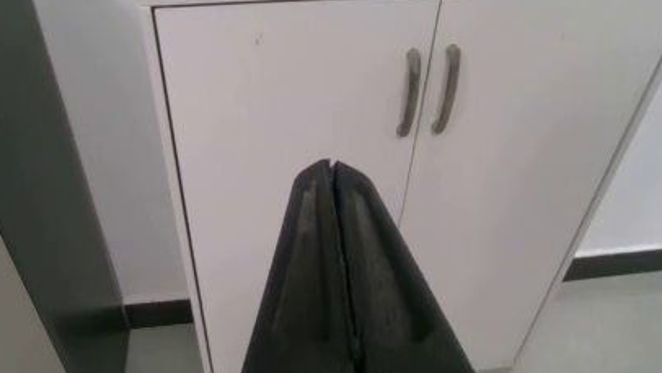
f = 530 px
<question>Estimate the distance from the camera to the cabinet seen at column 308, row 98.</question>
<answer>526 millimetres.</answer>
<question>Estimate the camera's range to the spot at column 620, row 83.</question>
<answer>598 millimetres.</answer>
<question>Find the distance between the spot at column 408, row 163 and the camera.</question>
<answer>600 millimetres.</answer>
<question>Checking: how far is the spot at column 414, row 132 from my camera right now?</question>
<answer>577 millimetres.</answer>
